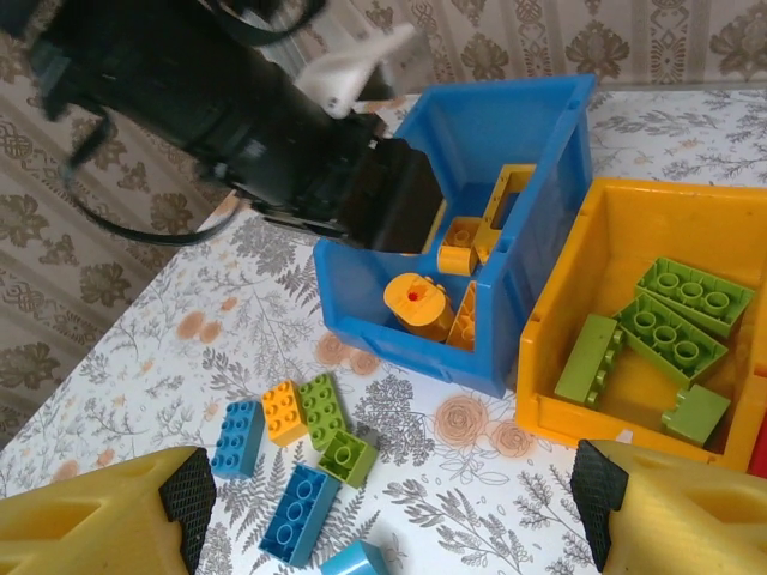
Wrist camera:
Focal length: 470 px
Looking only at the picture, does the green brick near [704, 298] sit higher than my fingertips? yes
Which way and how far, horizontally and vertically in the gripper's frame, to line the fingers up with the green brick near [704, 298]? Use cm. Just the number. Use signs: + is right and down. 21.1, 6.5
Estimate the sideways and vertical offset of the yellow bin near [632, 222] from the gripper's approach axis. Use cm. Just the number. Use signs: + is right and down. 17.9, 2.8
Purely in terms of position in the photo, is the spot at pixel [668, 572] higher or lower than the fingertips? lower
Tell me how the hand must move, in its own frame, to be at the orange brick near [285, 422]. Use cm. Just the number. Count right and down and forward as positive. -8.4, 19.5, 23.7
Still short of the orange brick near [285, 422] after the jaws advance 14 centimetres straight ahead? yes
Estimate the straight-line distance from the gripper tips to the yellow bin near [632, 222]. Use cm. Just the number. 31.3
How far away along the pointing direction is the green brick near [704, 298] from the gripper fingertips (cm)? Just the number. 20.4
